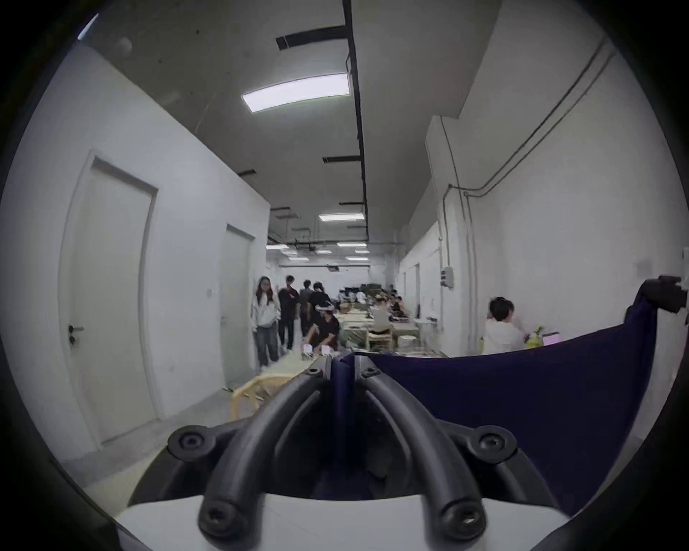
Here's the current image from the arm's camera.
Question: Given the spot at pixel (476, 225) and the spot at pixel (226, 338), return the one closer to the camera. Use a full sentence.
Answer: Of the spot at pixel (476, 225) and the spot at pixel (226, 338), the camera is closer to the spot at pixel (226, 338).

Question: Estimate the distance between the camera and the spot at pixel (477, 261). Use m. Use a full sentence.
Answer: The camera's distance to the spot at pixel (477, 261) comes out to 3.08 meters.

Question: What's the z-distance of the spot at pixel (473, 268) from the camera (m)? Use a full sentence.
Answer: The z-distance from the camera to the spot at pixel (473, 268) is 3.11 meters.

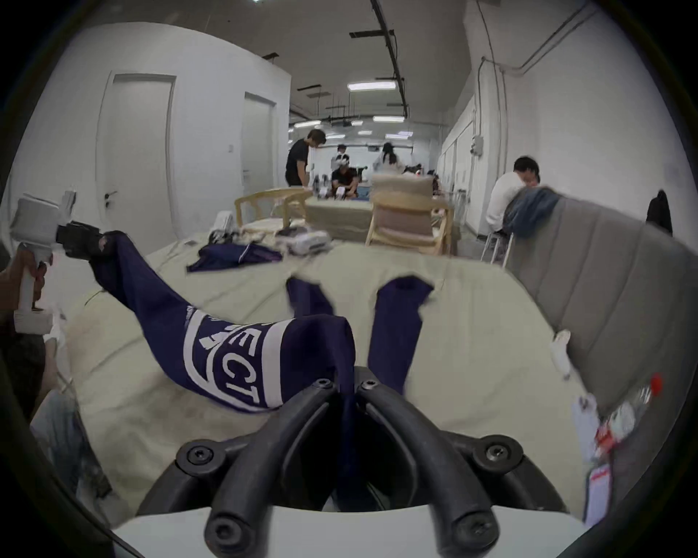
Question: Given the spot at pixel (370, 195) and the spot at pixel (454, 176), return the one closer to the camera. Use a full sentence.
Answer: Of the spot at pixel (370, 195) and the spot at pixel (454, 176), the camera is closer to the spot at pixel (370, 195).

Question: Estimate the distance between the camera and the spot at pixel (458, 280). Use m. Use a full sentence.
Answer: The camera's distance to the spot at pixel (458, 280) comes out to 0.65 meters.

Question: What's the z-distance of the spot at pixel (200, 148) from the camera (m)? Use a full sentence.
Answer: The z-distance from the camera to the spot at pixel (200, 148) is 1.69 meters.

